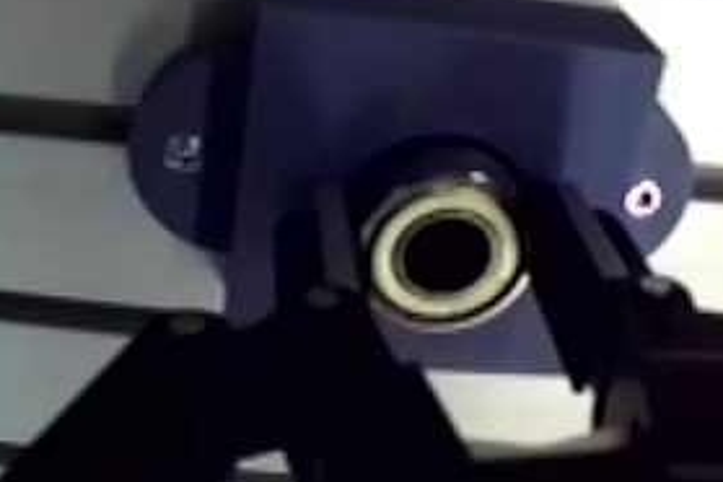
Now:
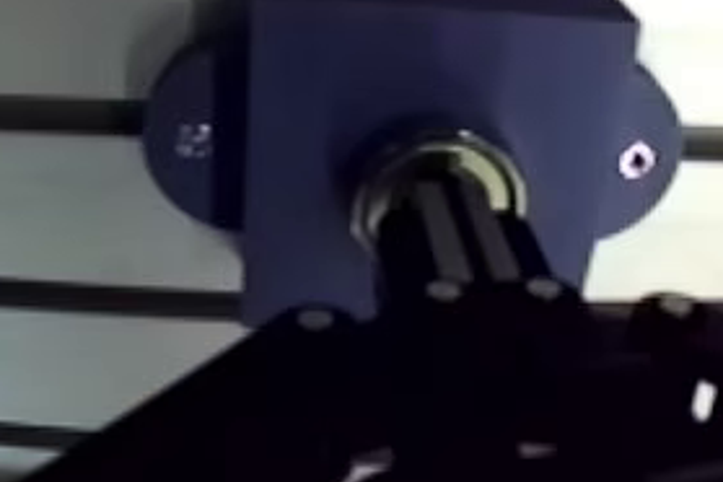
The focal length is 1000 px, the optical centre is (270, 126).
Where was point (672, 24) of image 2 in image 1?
[690, 59]
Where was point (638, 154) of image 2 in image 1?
[646, 192]
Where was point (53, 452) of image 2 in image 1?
[2, 468]
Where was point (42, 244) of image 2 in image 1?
[13, 253]
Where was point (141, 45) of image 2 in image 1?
[132, 48]
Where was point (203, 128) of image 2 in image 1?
[193, 140]
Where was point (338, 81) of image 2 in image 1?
[344, 100]
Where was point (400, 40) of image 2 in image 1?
[414, 60]
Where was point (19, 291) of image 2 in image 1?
out of view
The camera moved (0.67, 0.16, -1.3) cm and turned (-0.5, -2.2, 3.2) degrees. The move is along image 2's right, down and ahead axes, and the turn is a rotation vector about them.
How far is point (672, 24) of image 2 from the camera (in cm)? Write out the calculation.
Same point in image 1: (690, 59)
Lens distortion: too large to triangulate
Estimated depth: about 20.8 cm
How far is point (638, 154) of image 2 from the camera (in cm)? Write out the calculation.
Same point in image 1: (646, 192)
Lens distortion: too large to triangulate
Estimated depth: about 21.2 cm
